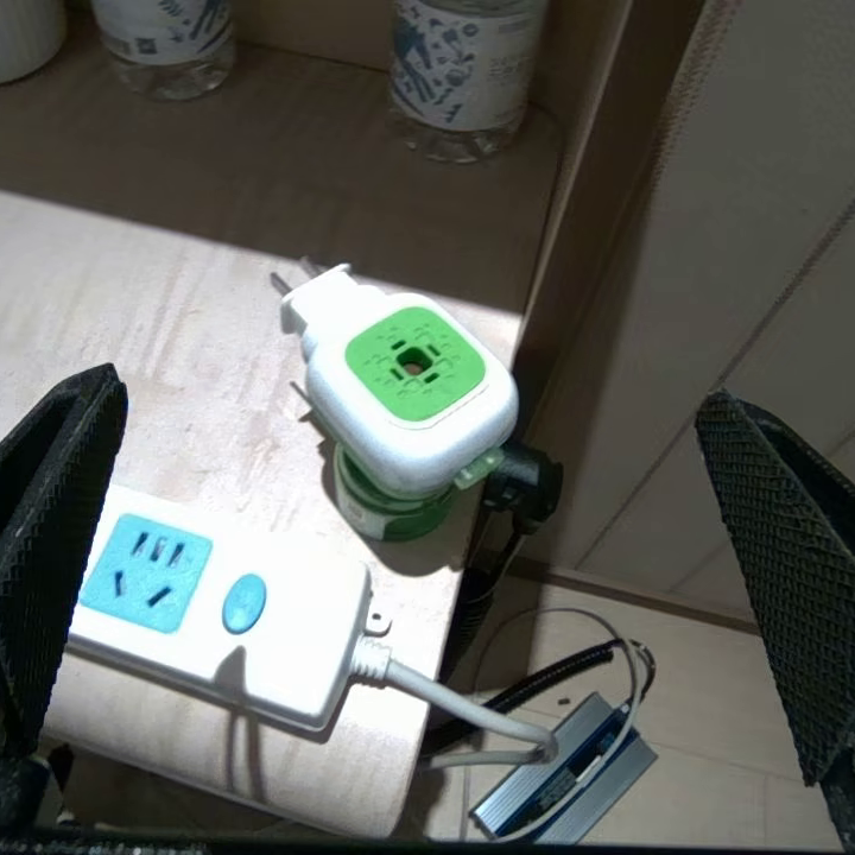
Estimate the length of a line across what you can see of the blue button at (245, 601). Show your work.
Actual size ≈ 2.0 cm
Edges: (230, 631), (258, 576)
Size in pixels = √((258 − 230)² + (631 − 576)²) = 62 px
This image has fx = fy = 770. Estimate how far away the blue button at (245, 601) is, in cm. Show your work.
Depth = focal length × actual size ÷ size in pixels = 770 × 2.0 ÷ 62 = 24.8 cm
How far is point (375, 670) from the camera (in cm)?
26.0
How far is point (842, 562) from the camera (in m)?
0.08
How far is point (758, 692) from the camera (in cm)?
96.3
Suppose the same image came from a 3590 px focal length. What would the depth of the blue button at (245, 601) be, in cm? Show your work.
Depth = focal length × actual size ÷ size in pixels = 3590 × 2.0 ÷ 62 = 115.8 cm
